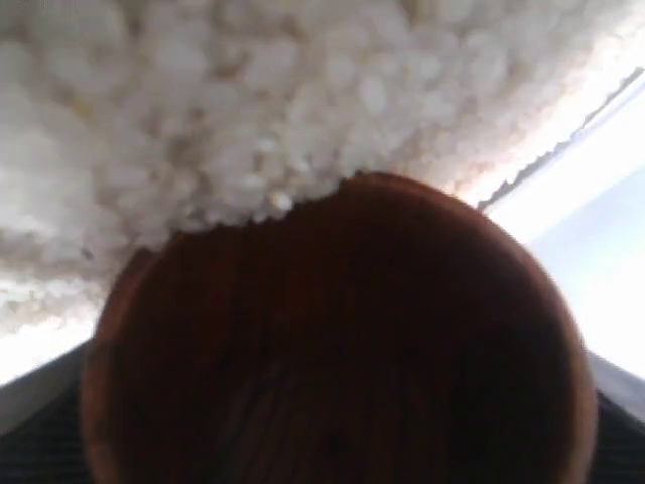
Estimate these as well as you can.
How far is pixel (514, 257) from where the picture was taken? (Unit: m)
Roughly 0.088 m.
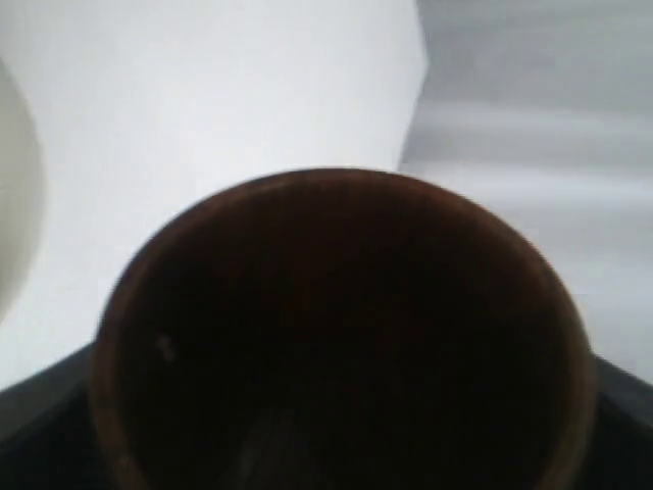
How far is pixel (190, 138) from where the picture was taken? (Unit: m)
Roughly 0.293 m.
